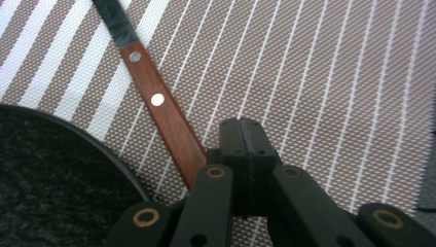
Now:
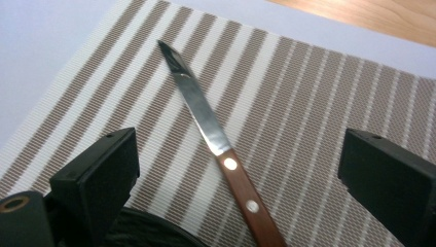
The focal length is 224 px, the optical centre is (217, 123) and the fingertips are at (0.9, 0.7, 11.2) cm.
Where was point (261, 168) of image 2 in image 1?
[177, 64]
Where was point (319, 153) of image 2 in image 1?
[242, 44]
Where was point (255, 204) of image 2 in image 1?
[161, 97]
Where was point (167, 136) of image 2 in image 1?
[74, 36]
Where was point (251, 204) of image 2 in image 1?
[157, 97]
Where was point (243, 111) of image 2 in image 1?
[159, 6]
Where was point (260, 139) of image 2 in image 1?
[177, 33]
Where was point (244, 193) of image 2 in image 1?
[149, 87]
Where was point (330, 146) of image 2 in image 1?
[256, 35]
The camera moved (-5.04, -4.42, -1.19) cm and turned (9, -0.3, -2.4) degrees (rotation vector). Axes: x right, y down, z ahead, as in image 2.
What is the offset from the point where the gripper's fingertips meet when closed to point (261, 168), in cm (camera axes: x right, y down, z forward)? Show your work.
In image 1: (177, 64)
Lens distortion: small
With the camera's turn undone = (177, 64) rotated by (-9, 0.3, 2.4) degrees = (181, 99)
Parallax in x = 181 − 261 = -80 px
Pixels from centre = 181 − 217 = -36 px
Depth = (focal length × move right − pixels from centre × move ahead) / parallax = (224 × (-5.04) − (-36) × (-1.19)) / (-80) = (-1128.96 − 42.84) / (-80) = -1171.8 / (-80) = 14.6 cm
Right of the camera = (x − centre x) × depth / focal length = (261 − 217) × 14.6 / 224 = 2.9 cm
Down from the camera = (y − centre y) × depth / focal length = (168 − 123) × 14.6 / 224 = 2.9 cm
From the fingertips = (right, down, depth) − fingertips = (2.9, 2.9, 14.6) − (0.9, 0.7, 11.2) = (2.0, 2.2, 3.4) cm
Is that point where the fingertips would close? no
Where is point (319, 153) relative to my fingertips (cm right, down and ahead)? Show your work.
In image 1: (242, 44)
Lens distortion: small
With the camera's turn undone = (242, 44) rotated by (-9, 0.3, 2.4) degrees = (245, 83)
Parallax in x = 245 − 319 = -74 px
Pixels from centre = 245 − 217 = 28 px
Depth = (focal length × move right − pixels from centre × move ahead) / parallax = (224 × (-5.04) − 28 × (-1.19)) / (-74) = (-1128.96 − (-33.32)) / (-74) = -1095.64 / (-74) = 14.8 cm
Right of the camera = (x − centre x) × depth / focal length = (319 − 217) × 14.8 / 224 = 6.7 cm
Down from the camera = (y − centre y) × depth / focal length = (153 − 123) × 14.8 / 224 = 2.0 cm
From the fingertips = (right, down, depth) − fingertips = (6.7, 2.0, 14.8) − (0.9, 0.7, 11.2) = (5.8, 1.3, 3.6) cm
Is that point where the fingertips would close? no
